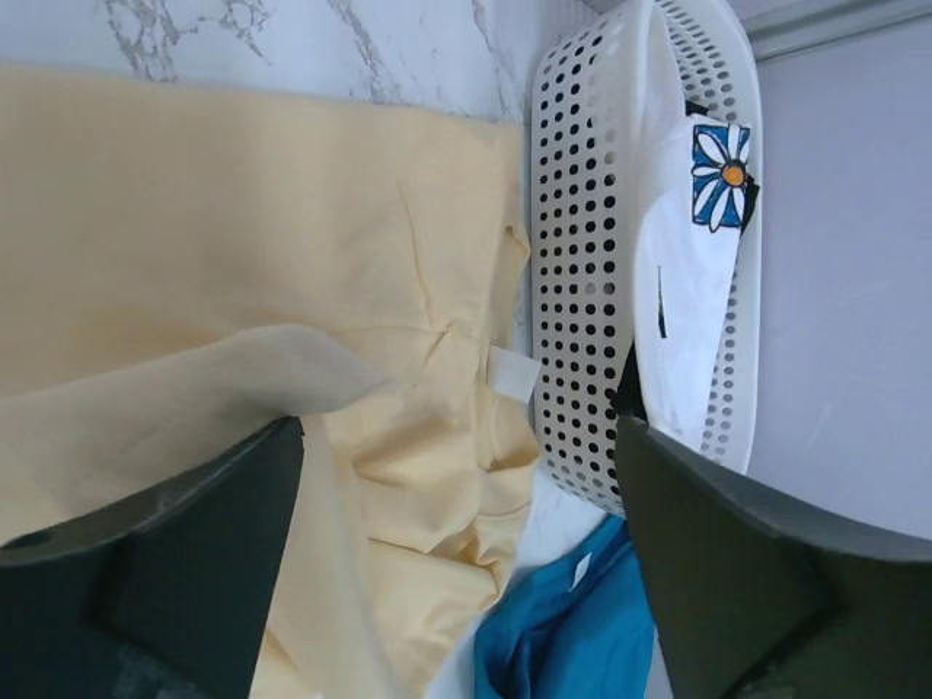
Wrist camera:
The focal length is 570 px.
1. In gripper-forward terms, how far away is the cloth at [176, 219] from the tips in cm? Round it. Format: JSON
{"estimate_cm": 9}
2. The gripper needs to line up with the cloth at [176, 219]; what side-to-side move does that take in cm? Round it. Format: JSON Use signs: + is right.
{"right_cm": -10}
